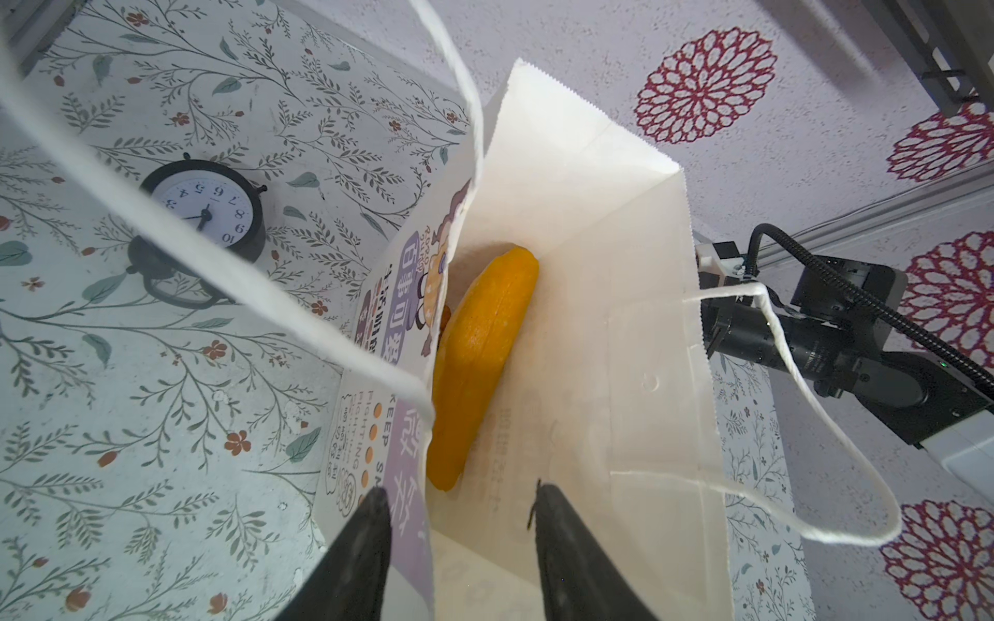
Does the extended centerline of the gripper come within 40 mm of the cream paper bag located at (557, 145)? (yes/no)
No
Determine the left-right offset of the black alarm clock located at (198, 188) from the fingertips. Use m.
Left 0.225 m
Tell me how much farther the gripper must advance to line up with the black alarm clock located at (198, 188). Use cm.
About 24.8 cm
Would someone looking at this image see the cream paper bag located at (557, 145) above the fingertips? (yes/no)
Yes
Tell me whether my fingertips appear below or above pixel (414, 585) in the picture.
Above
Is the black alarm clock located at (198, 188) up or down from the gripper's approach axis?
Up
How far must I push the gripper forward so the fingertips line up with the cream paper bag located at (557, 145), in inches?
About 5.0 in
